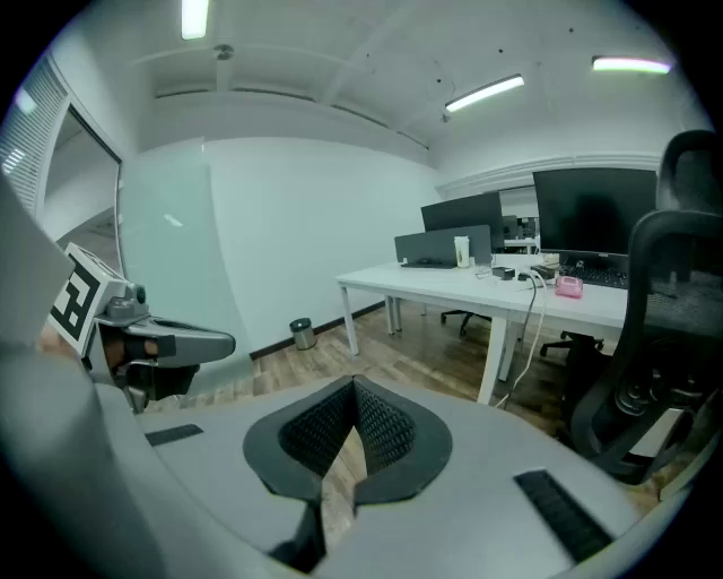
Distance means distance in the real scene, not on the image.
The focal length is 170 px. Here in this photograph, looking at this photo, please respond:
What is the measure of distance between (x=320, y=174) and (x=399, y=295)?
1.938 metres

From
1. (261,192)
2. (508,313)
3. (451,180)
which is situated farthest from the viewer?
(451,180)

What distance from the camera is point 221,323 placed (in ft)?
4.933

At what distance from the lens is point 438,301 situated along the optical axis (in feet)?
2.282

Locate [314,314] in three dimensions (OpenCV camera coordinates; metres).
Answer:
(-0.555, 0.330, 2.111)

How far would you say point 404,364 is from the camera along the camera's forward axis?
1.350 meters

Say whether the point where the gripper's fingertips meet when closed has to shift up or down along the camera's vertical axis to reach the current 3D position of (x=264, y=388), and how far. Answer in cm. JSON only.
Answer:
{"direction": "down", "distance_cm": 82.5}

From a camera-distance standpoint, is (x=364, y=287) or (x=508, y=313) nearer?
(x=508, y=313)

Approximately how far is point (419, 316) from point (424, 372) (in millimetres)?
1031

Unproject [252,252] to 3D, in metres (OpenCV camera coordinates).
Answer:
(-1.118, -0.379, 1.626)

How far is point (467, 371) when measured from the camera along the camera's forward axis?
110.3cm

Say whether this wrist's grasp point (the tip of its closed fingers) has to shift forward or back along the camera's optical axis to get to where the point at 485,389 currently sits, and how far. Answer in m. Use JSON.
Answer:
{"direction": "forward", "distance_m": 0.459}

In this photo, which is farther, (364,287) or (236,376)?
(236,376)

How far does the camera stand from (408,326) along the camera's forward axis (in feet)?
6.397

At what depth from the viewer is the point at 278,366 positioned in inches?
62.20

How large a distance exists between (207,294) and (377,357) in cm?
179.4

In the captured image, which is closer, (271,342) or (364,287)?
(364,287)

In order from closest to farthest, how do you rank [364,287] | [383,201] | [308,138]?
[364,287] → [308,138] → [383,201]

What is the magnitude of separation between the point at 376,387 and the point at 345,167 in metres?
2.661

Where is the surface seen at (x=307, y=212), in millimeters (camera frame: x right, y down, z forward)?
(-606, -912, 1904)

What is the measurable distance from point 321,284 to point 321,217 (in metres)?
0.829

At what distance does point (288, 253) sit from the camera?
1844mm

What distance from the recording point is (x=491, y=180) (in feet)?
8.023

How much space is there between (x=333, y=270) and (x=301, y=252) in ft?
1.569

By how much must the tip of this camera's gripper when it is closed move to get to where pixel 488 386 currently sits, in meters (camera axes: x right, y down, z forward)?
(0.542, 0.349, 0.447)

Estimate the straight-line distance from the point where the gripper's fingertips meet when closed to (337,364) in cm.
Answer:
155.0

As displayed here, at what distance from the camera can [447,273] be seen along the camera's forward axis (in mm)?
942
